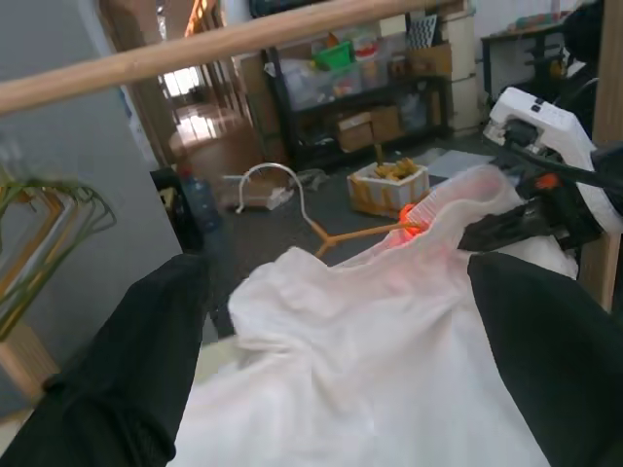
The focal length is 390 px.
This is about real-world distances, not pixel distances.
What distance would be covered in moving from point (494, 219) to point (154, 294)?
0.267 m

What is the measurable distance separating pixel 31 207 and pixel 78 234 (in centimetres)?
7.4

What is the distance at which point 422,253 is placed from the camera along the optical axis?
0.984 feet

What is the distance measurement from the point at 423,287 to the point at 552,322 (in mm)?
234

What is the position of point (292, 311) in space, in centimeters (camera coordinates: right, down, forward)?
(-1.6, 6.1, 30.8)

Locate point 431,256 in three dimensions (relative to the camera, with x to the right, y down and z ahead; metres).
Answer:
(0.093, 0.016, 0.302)

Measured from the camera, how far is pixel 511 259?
94mm

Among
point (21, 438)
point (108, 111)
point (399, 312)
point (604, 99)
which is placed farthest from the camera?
point (108, 111)

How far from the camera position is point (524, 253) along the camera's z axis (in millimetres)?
276

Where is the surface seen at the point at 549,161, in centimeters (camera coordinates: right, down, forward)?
(14.4, -4.5, 23.2)

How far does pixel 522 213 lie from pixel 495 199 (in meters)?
0.020

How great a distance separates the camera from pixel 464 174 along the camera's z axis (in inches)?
11.59

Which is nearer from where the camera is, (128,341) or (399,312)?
(128,341)

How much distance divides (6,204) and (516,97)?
41.9 cm

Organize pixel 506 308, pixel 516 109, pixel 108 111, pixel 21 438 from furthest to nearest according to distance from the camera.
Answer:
pixel 108 111 > pixel 516 109 > pixel 506 308 > pixel 21 438

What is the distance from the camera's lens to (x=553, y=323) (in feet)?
0.239

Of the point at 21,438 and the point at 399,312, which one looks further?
the point at 399,312

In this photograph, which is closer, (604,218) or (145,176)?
(604,218)

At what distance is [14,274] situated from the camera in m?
0.378

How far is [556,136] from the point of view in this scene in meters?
0.229

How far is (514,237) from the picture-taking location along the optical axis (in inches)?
10.88

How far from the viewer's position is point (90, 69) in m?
0.330

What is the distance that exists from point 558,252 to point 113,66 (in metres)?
0.384
